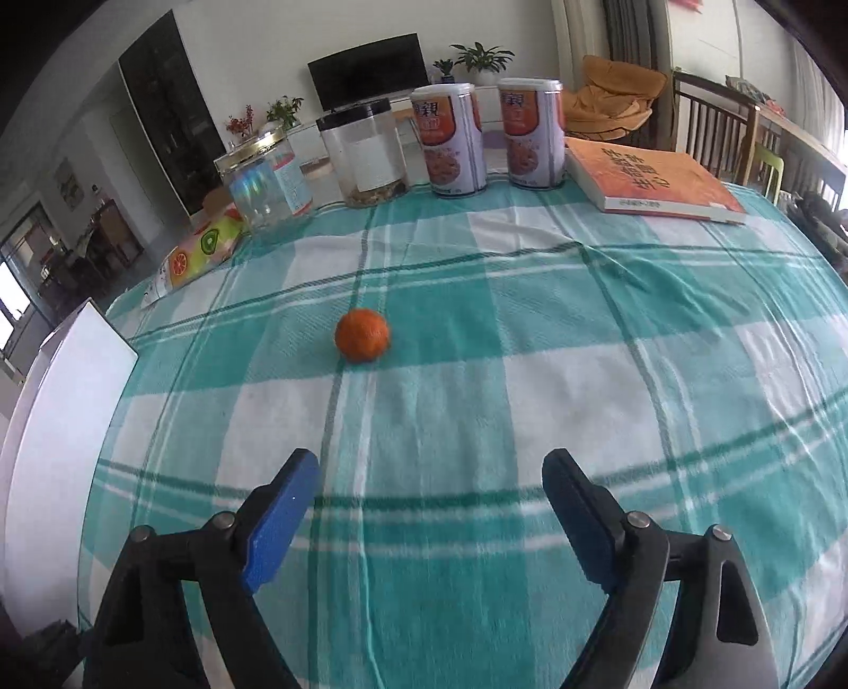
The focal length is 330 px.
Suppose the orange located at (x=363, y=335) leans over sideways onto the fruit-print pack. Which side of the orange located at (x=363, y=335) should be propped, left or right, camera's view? left
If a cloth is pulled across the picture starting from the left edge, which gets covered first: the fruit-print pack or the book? the fruit-print pack
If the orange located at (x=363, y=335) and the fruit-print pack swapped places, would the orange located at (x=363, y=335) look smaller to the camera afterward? yes
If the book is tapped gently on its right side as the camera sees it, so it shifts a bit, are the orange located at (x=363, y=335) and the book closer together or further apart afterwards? closer together
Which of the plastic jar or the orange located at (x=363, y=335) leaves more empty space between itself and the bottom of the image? the plastic jar
